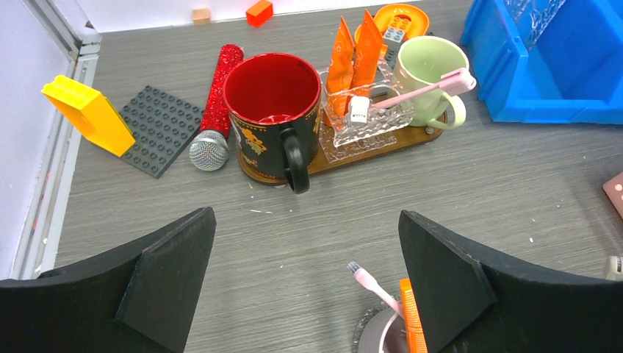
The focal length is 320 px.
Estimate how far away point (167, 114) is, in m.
0.479
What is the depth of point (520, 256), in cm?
38.6
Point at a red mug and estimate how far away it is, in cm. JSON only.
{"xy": [271, 87], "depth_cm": 39.4}
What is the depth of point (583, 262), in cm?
38.3
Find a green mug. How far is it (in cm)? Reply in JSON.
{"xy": [431, 56], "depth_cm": 42.7}
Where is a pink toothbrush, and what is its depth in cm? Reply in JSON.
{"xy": [364, 277], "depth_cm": 22.9}
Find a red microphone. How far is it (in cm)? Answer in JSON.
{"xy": [209, 145], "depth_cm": 40.7}
